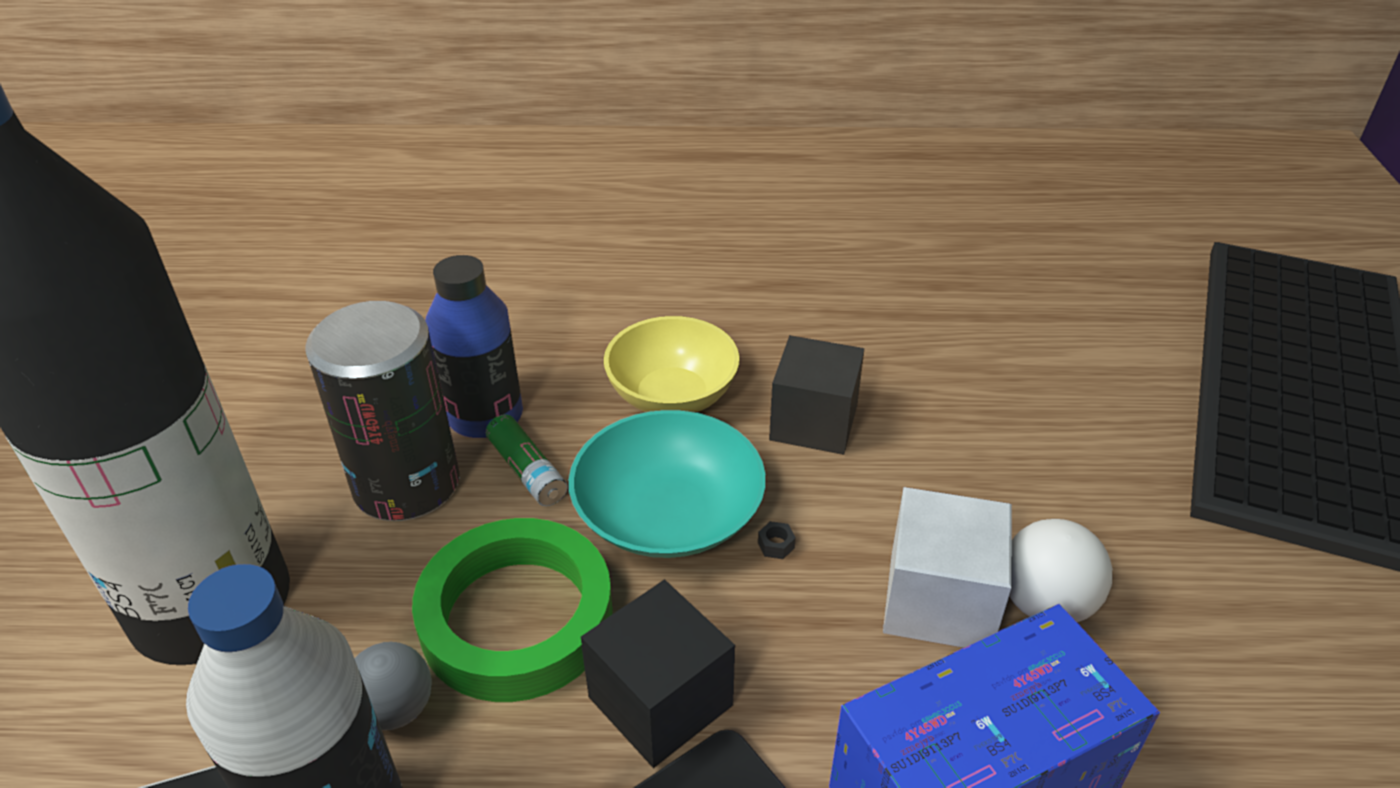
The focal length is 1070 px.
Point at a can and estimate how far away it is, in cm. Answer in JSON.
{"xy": [385, 408], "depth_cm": 58.3}
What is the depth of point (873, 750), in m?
0.45
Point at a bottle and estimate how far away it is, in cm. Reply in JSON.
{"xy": [279, 692], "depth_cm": 39.9}
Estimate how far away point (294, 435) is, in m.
0.70
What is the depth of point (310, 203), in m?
0.92
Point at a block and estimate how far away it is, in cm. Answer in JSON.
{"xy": [659, 671], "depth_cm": 50.6}
